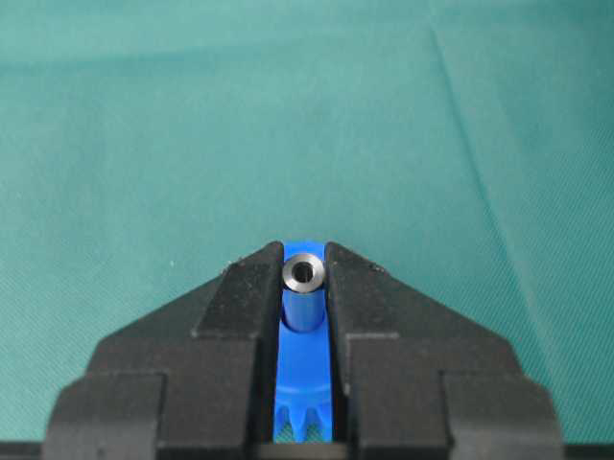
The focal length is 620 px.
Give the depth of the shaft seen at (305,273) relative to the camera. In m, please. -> 0.149
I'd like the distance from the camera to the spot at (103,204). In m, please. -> 0.259
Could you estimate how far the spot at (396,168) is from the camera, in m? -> 0.265
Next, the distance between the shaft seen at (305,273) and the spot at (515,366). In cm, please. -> 7.1
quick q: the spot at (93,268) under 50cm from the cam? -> yes
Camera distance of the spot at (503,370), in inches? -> 3.3
